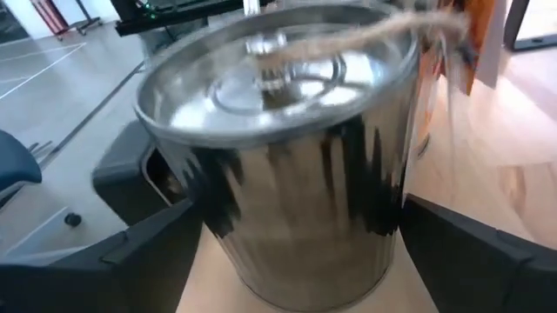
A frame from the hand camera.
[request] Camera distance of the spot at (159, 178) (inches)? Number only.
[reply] 5.0
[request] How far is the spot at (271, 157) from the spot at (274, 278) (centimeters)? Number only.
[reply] 5.4
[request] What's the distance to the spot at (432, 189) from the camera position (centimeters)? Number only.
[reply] 14.3
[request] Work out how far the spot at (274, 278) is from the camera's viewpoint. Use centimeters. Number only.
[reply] 9.7
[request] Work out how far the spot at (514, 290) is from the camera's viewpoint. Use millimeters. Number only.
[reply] 61
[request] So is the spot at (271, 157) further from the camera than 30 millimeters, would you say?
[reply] Yes.
